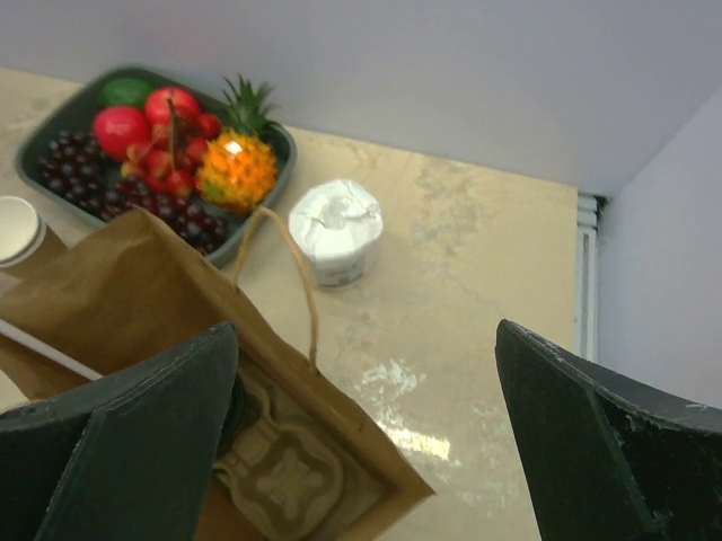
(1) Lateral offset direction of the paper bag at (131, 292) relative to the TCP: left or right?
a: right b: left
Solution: b
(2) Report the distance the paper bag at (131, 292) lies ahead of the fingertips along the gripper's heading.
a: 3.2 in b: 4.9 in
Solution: b
